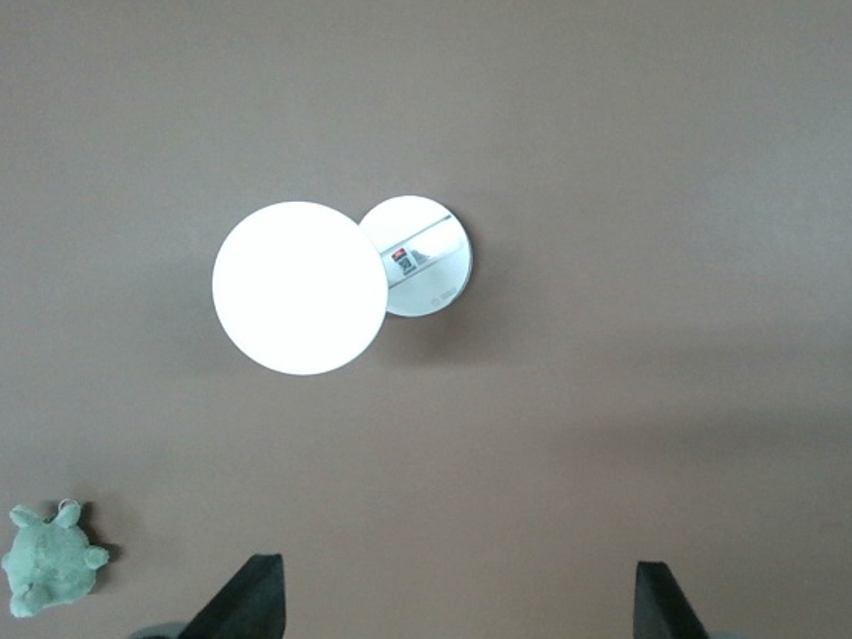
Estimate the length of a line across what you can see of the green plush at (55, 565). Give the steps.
True size ≈ 9.5 cm
Edge pixels: (46, 518), (64, 604)
Apparent size = sqrt((64 - 46)^2 + (604 - 518)^2) = 88 px
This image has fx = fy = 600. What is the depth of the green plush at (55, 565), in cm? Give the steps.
Depth = focal length * true size / apparent size = 600 * 9.5 / 88 = 64.8 cm
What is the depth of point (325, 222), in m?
0.403
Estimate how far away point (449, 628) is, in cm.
68.3
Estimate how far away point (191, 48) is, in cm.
59.4
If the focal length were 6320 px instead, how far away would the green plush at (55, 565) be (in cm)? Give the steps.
Depth = focal length * true size / apparent size = 6320 * 9.5 / 88 = 682.3 cm
